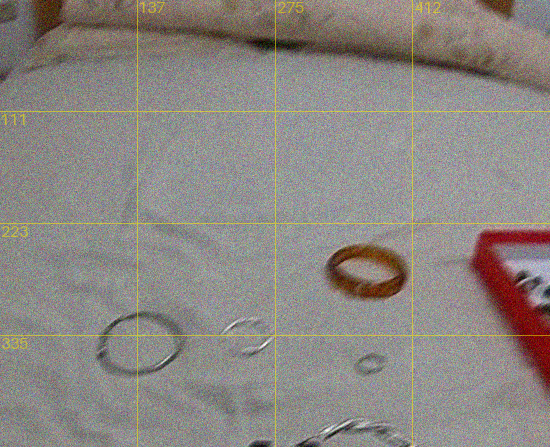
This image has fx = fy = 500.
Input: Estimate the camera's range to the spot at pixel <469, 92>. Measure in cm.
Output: 120.0
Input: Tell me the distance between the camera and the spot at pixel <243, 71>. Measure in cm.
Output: 120.9
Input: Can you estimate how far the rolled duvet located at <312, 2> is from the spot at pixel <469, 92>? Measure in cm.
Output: 51.5
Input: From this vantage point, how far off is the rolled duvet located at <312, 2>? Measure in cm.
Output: 135.3
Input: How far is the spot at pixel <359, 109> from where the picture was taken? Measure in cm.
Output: 95.0
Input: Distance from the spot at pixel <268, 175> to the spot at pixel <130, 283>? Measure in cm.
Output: 27.2
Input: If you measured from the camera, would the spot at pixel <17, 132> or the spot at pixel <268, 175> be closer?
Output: spot at pixel <268, 175>
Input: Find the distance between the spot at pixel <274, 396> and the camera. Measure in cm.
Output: 33.5
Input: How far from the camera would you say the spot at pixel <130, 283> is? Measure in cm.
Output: 44.6
